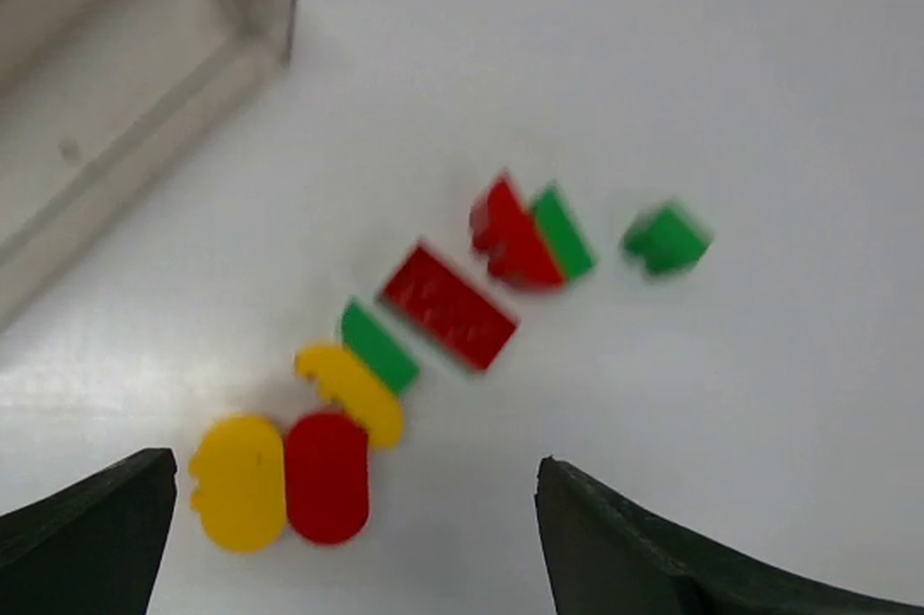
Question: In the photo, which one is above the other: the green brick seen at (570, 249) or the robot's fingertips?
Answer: The green brick seen at (570, 249)

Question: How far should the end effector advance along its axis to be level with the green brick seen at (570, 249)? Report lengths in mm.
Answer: Around 184 millimeters

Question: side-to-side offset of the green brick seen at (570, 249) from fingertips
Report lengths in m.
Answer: 0.099 meters to the right

